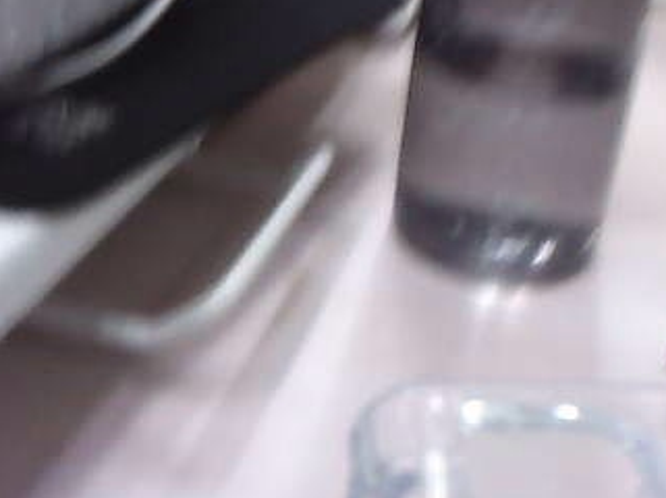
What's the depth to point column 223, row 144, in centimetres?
About 35.8 cm.
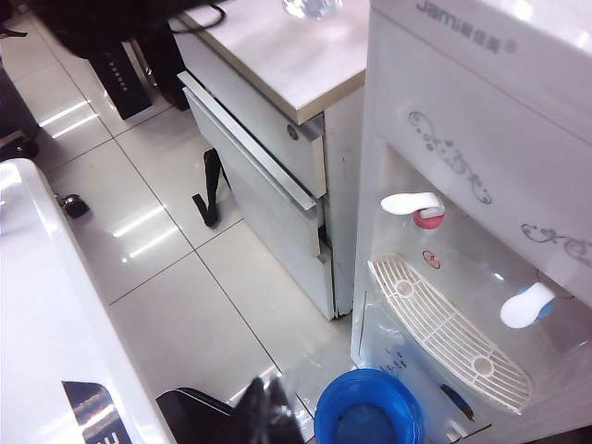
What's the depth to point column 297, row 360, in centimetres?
About 111.1 cm.
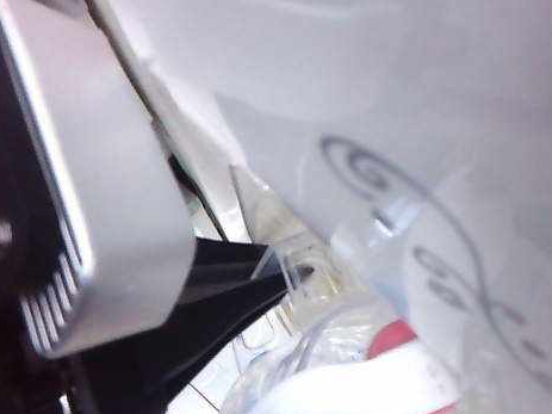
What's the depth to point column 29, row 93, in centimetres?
About 8.3 cm.
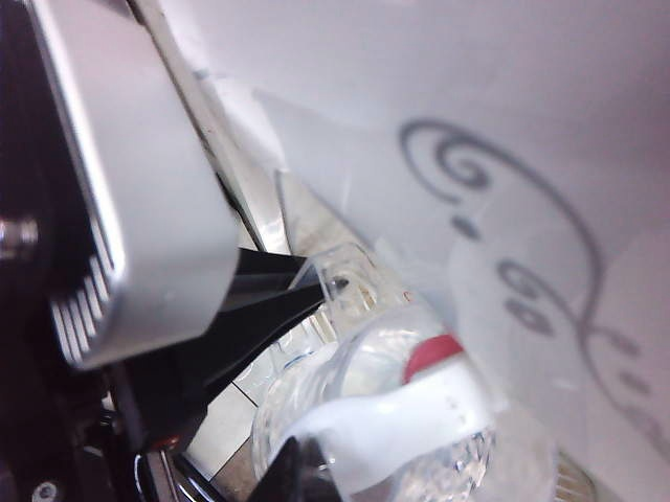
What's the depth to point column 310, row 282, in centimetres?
About 17.8 cm.
